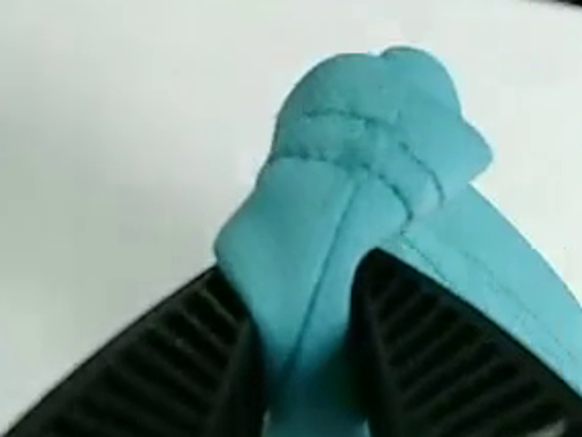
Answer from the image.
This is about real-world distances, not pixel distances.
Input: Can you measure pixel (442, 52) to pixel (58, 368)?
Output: approx. 0.195 m
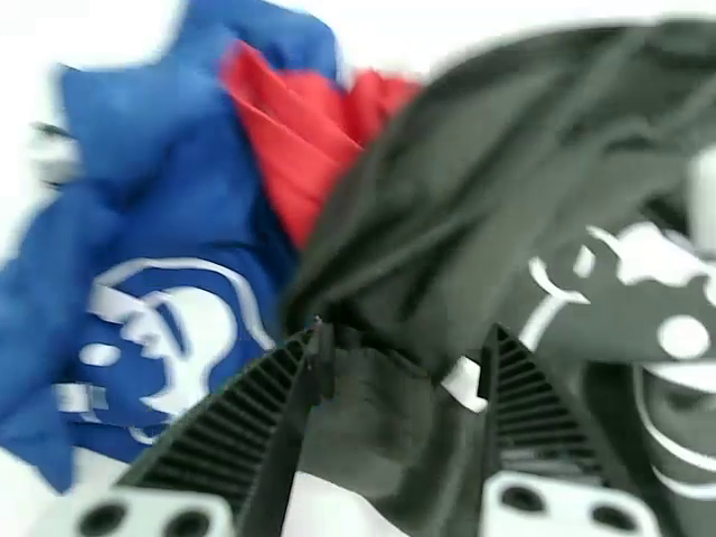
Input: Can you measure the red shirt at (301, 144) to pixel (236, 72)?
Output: approx. 0.036 m
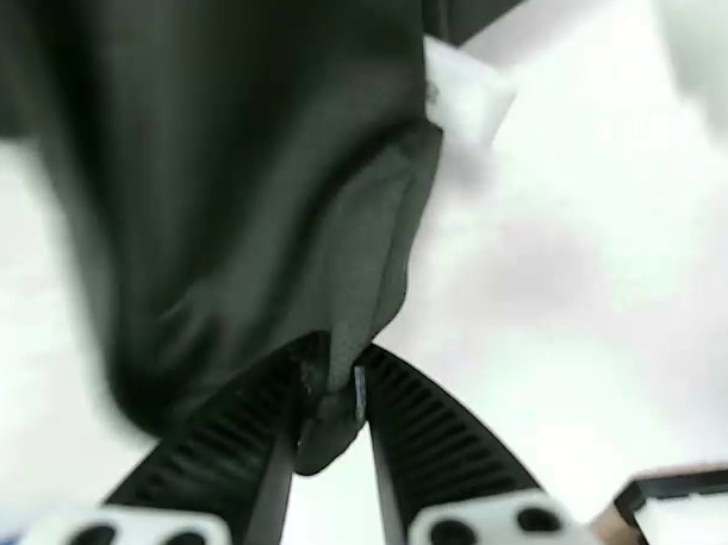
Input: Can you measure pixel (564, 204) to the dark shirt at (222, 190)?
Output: approx. 0.088 m
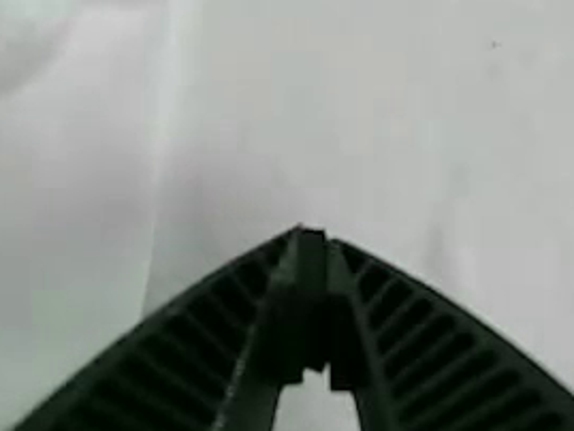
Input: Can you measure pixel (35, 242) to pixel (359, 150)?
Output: approx. 0.053 m
